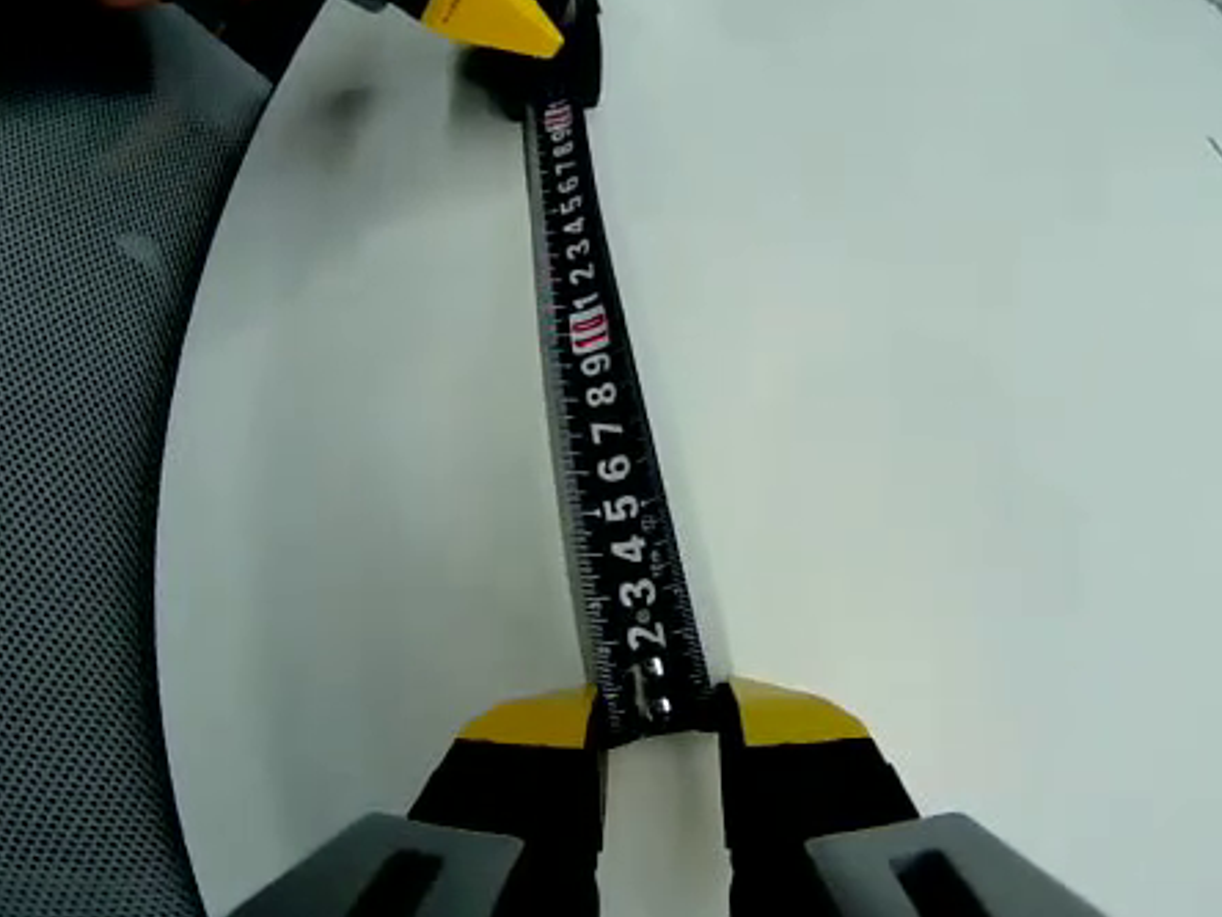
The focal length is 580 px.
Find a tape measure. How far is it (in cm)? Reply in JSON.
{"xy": [628, 576], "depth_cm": 12.4}
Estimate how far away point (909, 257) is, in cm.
17.4
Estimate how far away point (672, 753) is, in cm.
11.8
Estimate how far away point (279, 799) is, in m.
0.111
